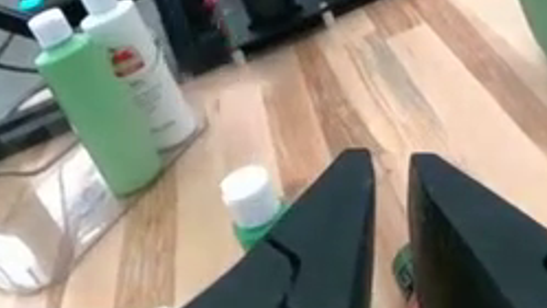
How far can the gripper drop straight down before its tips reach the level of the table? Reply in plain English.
To bring its tips level with the table, the hand must descend 23.4 centimeters.
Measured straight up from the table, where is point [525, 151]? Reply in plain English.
Point [525, 151] is 0.0 centimeters above the table.
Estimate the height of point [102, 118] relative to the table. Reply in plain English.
Relative to the table, the height of point [102, 118] is 7.4 centimeters.
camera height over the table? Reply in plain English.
The lens's height over the table is 30.0 centimeters.
